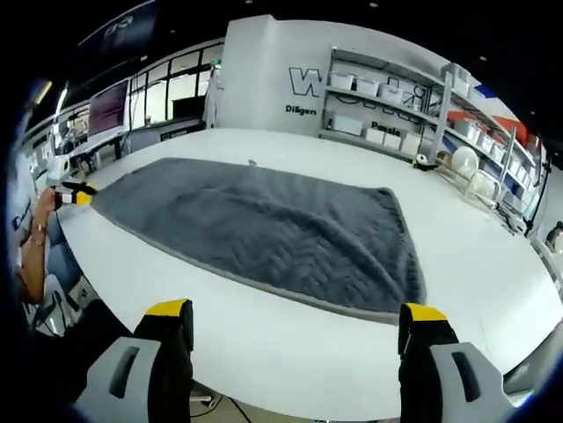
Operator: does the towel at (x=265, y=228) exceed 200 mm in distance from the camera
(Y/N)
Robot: Y.
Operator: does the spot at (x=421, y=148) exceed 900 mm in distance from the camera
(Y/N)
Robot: Y.
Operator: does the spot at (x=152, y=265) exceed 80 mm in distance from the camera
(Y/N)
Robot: Y.
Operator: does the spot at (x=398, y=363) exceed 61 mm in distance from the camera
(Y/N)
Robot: Y.
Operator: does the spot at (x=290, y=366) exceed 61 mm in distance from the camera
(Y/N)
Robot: Y.
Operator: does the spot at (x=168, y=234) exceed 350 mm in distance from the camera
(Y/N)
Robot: N.
